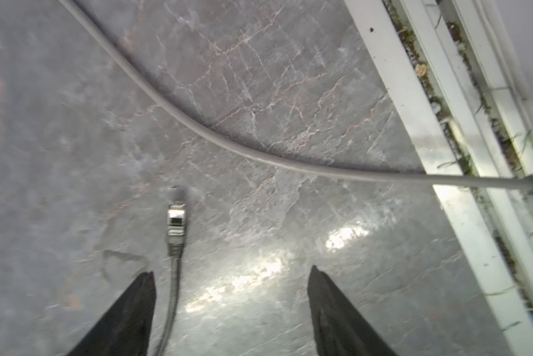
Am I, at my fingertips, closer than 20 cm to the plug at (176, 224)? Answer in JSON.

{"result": true}

